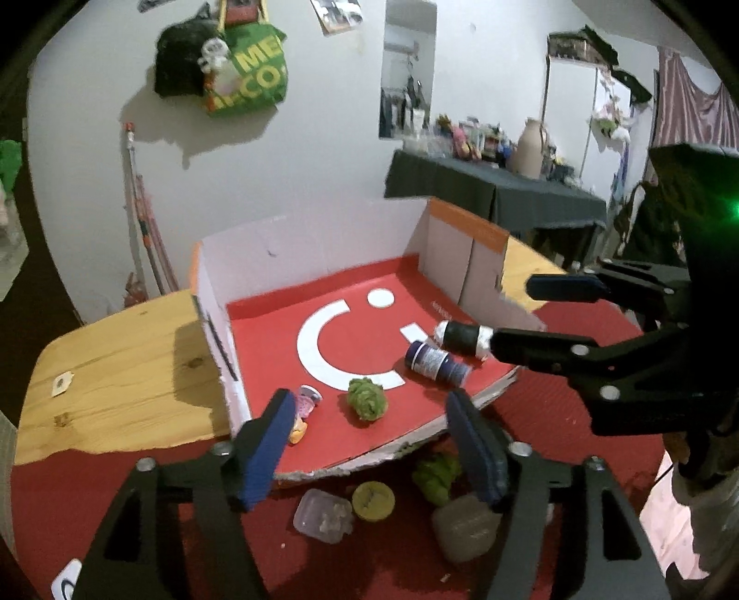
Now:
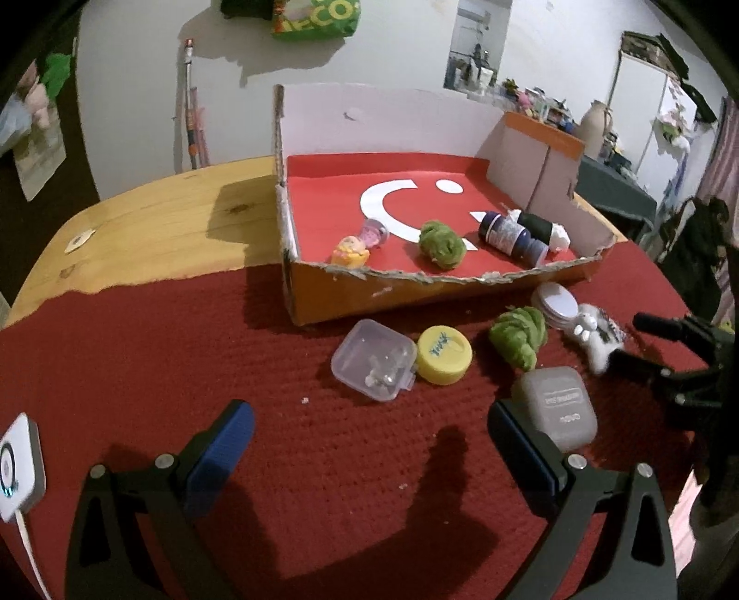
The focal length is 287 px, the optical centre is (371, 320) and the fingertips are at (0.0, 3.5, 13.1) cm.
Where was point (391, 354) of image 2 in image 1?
[333, 513]
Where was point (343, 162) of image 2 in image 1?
[277, 297]
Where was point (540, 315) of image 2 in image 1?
[451, 458]
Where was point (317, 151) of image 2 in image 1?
[250, 293]
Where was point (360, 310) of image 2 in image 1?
[308, 481]
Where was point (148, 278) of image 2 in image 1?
[137, 444]
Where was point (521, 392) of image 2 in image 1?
[436, 525]
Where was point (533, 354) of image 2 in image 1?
[445, 492]
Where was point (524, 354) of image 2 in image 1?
[437, 494]
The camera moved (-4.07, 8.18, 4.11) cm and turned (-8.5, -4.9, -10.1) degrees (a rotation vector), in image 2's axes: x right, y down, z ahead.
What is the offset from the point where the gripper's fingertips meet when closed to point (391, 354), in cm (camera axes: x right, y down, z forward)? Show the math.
In image 1: (333, 513)
Lens distortion: too large to triangulate
Depth by eye ≈ 13.7 cm
Right of the camera = (x − centre x) × depth ÷ focal length = (391 − 371) × 13.7 ÷ 287 = 1.0 cm
Down from the camera = (y − centre y) × depth ÷ focal length = (354 − 320) × 13.7 ÷ 287 = 1.6 cm
Offset = (right, down, depth) − fingertips = (1.0, 1.6, 13.7) − (0.0, 3.5, 13.1) = (1.0, -1.9, 0.6) cm
Is that point where the fingertips would close? maybe
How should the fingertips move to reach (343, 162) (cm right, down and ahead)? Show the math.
In image 1: (277, 297)
Lens distortion: too large to triangulate
Depth by eye ≈ 27.5 cm
Right of the camera ≈ -3.0 cm
Down from the camera ≈ -17.0 cm
Offset = (right, down, depth) − fingertips = (-3.0, -17.0, 27.5) − (0.0, 3.5, 13.1) = (-3.0, -20.5, 14.4) cm
Is that point where the fingertips would close? no
